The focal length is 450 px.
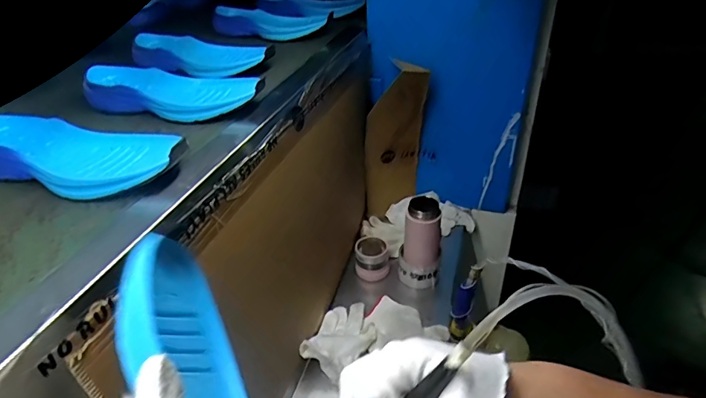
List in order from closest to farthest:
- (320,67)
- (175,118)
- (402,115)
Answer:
(175,118) → (320,67) → (402,115)

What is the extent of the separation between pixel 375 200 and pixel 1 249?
74.5 centimetres

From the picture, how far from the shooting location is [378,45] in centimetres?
103.9

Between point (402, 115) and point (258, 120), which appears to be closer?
point (258, 120)

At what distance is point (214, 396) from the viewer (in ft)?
1.028

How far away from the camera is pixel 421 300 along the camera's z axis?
888 mm

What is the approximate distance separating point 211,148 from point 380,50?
669mm

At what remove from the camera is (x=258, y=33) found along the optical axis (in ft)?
2.808

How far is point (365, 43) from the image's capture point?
86.5 centimetres

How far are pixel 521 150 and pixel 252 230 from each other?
1.954 ft

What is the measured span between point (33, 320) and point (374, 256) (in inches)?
25.29

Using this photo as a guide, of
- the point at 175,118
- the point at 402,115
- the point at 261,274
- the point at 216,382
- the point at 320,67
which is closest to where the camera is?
the point at 216,382

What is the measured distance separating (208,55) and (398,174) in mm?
478

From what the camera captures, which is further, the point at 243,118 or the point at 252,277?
the point at 252,277

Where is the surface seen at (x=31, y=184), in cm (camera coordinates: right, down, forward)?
(-32.0, -1.4, 44.8)

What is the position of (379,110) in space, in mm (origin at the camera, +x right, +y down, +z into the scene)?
(51, -171, 872)

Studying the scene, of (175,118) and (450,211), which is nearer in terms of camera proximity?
(175,118)

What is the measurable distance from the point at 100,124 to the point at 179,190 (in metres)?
0.269

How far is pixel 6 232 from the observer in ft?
1.257

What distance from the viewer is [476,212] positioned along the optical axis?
1063 millimetres

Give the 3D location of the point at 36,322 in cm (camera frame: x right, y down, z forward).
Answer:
(-20.7, 8.1, 29.4)

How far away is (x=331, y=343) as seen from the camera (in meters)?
0.725

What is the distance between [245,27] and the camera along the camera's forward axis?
87.1cm
